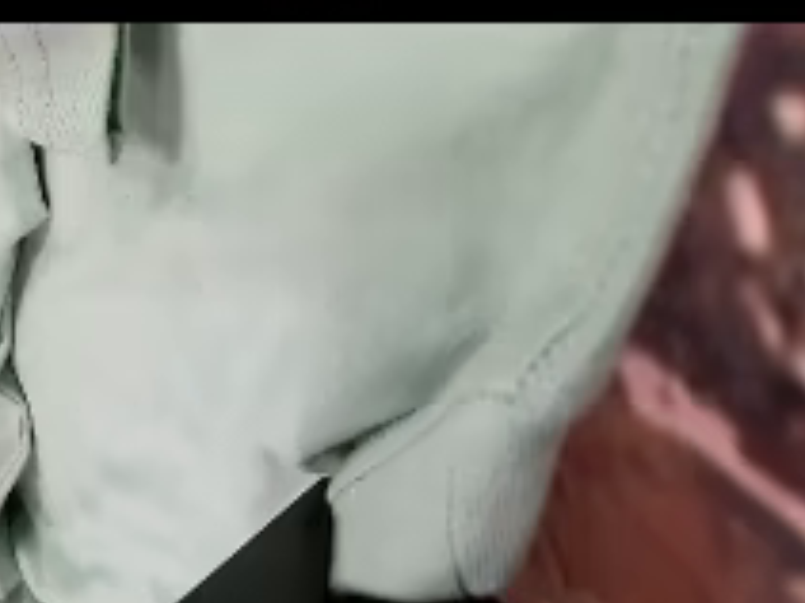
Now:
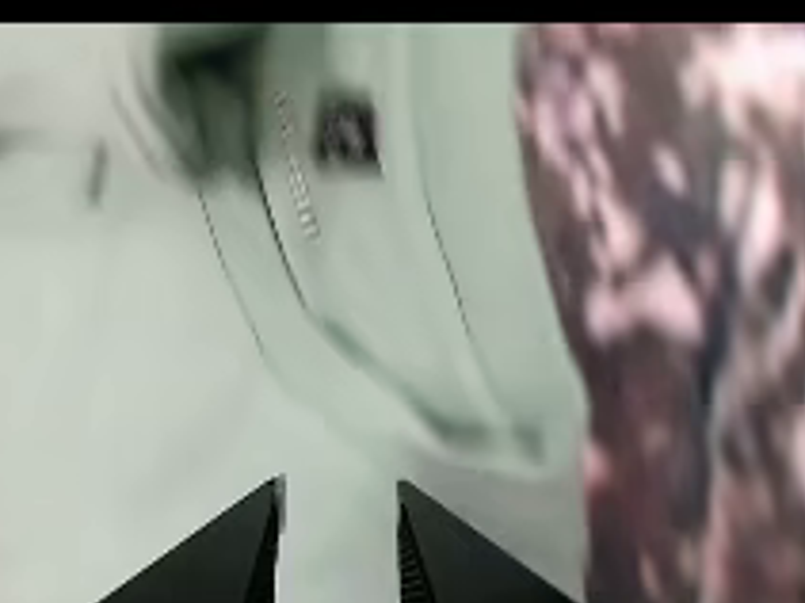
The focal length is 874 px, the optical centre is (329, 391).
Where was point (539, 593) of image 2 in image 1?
on the gripper
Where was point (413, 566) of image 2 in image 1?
on the gripper
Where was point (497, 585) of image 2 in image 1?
on the gripper
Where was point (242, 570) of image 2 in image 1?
on the gripper
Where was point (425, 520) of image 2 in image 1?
on the gripper
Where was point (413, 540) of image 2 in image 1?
on the gripper
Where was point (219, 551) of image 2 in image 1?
on the gripper
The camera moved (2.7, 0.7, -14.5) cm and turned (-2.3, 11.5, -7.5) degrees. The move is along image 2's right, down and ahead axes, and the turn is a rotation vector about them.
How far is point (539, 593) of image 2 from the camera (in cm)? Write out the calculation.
In image 1: it moves with the camera, so can't triangulate
Depth ≈ 14.1 cm
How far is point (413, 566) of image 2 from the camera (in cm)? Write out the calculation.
In image 1: it moves with the camera, so can't triangulate
Depth ≈ 17.3 cm
